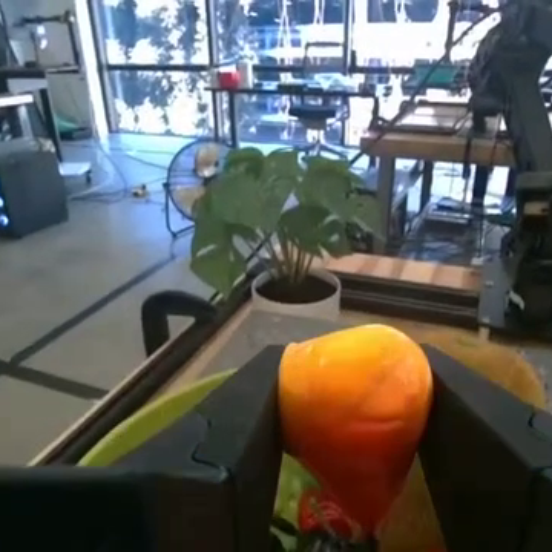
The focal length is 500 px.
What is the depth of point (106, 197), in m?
4.083
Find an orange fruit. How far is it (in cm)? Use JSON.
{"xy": [354, 402], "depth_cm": 8.3}
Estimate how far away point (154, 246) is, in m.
3.148
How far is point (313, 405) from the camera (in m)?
0.085
